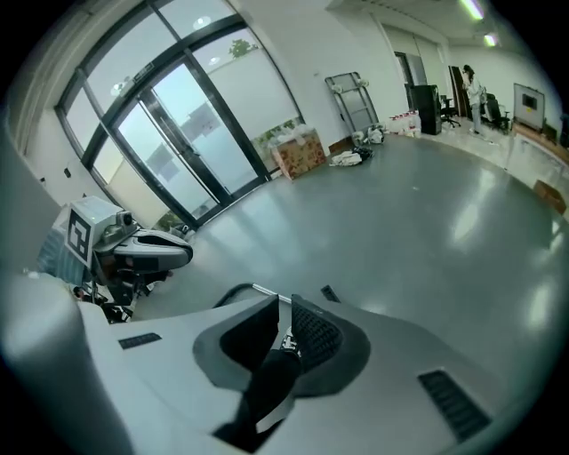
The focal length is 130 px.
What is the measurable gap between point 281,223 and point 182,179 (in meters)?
1.78

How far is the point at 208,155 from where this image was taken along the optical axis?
1.65 m

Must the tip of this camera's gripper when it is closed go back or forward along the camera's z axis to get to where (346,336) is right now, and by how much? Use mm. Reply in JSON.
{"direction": "back", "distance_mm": 49}

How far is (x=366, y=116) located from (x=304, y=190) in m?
1.64

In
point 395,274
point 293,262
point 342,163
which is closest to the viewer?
point 395,274

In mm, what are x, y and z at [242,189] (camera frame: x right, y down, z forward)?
(-686, -688, 2093)

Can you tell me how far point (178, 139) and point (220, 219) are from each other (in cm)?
136.5

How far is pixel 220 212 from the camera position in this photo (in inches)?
85.81

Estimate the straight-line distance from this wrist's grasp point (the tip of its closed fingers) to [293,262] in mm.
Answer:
764

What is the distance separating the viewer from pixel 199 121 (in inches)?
53.00

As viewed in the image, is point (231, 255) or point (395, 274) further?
point (231, 255)

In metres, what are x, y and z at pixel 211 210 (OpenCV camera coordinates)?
(-1.248, -0.368, 2.116)

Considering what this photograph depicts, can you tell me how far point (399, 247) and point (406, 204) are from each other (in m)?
0.37

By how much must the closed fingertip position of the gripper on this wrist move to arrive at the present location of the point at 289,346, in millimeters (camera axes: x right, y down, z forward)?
(31, 465, 391)

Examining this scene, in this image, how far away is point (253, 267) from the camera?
3.219 feet

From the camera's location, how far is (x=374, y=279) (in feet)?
1.83

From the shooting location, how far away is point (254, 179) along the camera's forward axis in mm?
2062

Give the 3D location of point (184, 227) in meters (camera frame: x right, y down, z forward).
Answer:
(-1.757, -0.081, 2.052)

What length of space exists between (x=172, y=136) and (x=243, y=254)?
196.8 centimetres

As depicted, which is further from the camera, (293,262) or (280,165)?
(280,165)

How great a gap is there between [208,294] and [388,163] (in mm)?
2141

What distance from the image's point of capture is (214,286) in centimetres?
102.0

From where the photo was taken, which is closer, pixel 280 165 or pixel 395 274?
pixel 395 274

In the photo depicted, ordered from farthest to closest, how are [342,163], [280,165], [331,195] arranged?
1. [280,165]
2. [342,163]
3. [331,195]

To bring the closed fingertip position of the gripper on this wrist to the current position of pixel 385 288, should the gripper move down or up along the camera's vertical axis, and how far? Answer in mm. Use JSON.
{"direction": "down", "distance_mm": 209}

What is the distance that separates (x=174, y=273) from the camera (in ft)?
5.11

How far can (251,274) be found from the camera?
947 mm
